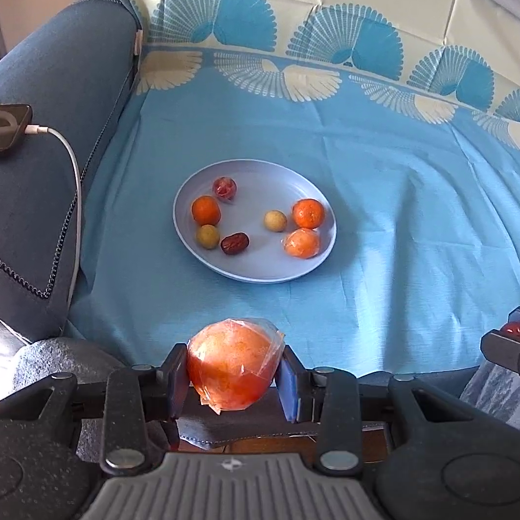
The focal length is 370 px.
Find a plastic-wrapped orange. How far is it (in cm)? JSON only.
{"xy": [233, 366], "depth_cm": 12.3}
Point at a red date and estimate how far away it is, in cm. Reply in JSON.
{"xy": [234, 242], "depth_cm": 40.0}
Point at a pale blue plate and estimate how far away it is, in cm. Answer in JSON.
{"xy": [270, 271], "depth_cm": 39.8}
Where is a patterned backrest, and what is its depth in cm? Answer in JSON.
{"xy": [343, 36], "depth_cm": 63.0}
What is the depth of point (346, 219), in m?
0.463
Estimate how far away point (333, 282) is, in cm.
40.6
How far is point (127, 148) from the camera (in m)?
0.488
